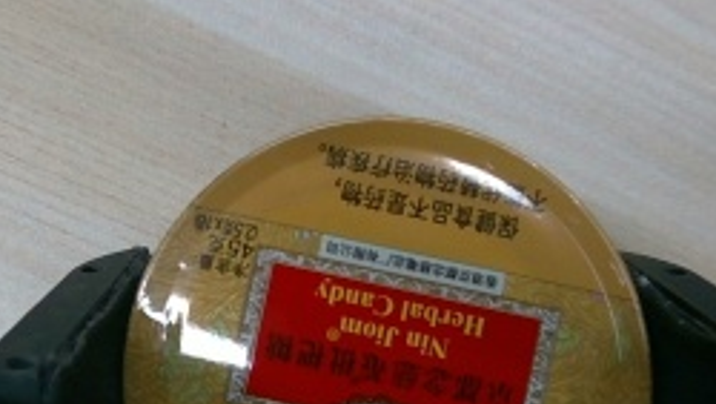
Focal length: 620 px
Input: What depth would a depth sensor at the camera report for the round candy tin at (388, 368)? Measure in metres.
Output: 0.066 meters
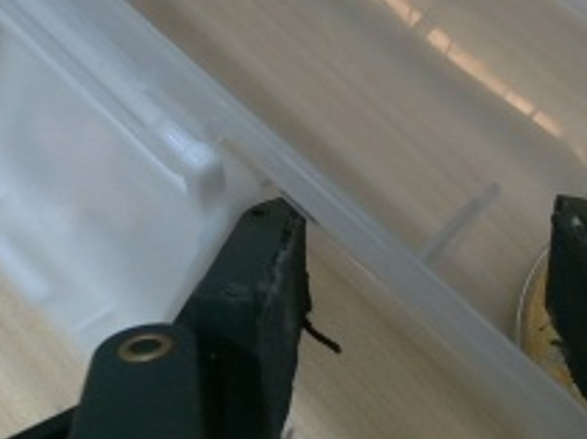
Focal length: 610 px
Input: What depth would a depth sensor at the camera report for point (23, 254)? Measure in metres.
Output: 0.189 meters
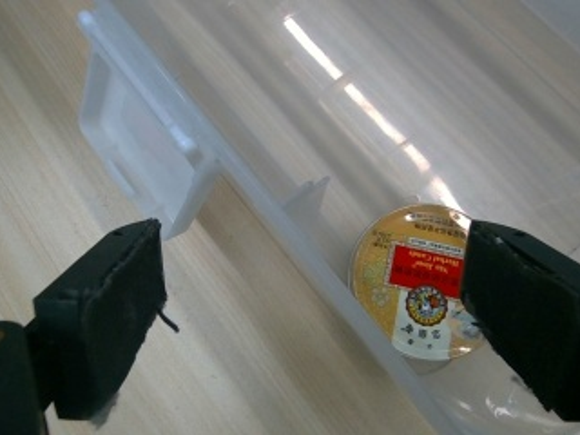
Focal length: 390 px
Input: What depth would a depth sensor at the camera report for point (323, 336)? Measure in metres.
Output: 0.194 meters
